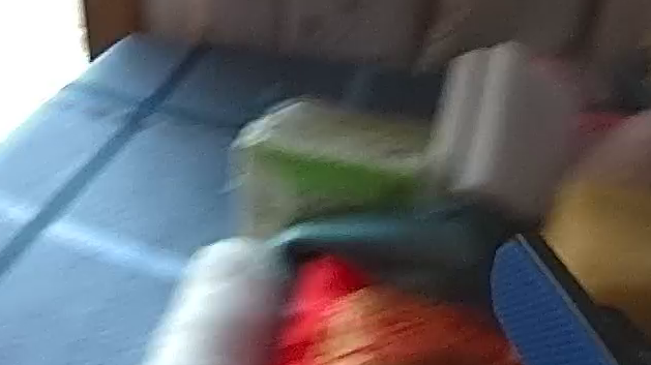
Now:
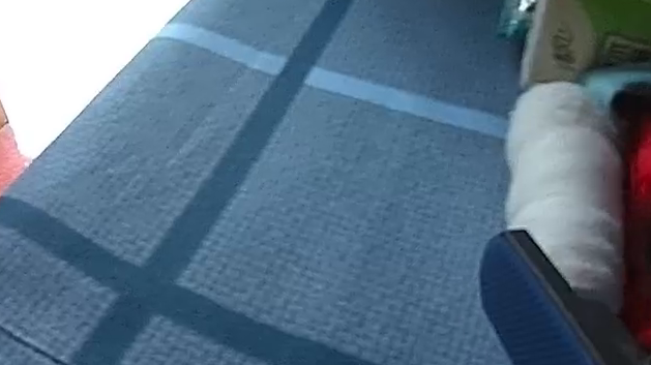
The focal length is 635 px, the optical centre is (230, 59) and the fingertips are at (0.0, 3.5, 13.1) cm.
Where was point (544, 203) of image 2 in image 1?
[167, 350]
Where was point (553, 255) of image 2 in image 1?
out of view
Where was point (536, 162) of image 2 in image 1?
[176, 315]
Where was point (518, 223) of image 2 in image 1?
out of view
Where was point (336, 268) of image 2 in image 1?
out of view
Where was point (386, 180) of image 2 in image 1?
[84, 319]
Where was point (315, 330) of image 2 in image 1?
out of view
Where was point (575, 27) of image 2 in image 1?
[276, 187]
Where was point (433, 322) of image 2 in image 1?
out of view
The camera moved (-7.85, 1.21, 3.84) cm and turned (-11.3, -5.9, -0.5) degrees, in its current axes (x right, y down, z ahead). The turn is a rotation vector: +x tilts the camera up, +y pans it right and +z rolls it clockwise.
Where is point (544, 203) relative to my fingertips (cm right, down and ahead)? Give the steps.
Same point in image 1: (167, 350)
Lens distortion: too large to triangulate
Estimated depth ≈ 14.2 cm
Right of the camera ≈ 7.8 cm
Down from the camera ≈ 3.6 cm
Offset = (right, down, depth) - fingertips = (7.8, 3.6, 14.2) - (0.0, 3.5, 13.1) = (7.8, 0.1, 1.1) cm
If I closed now, would that point be between the fingertips? no
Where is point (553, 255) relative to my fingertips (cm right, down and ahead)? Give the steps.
Same point in image 1: out of view, so can't triangulate
Estimated depth ≈ 12.8 cm
Right of the camera ≈ 7.5 cm
Down from the camera ≈ 4.5 cm
Offset = (right, down, depth) - fingertips = (7.5, 4.5, 12.8) - (0.0, 3.5, 13.1) = (7.5, 1.0, -0.3) cm
If I closed now, would that point be between the fingertips? no
